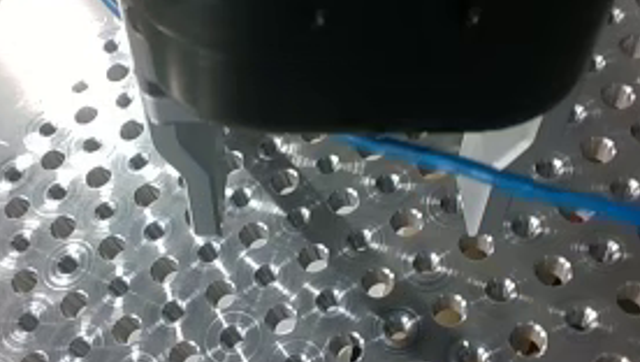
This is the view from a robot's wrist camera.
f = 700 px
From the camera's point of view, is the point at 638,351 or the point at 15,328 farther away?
It's the point at 15,328.
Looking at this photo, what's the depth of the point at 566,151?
Depth: 20.3 cm.
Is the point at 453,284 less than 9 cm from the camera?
no
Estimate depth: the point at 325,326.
About 18.8 cm.
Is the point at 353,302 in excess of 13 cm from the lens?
yes
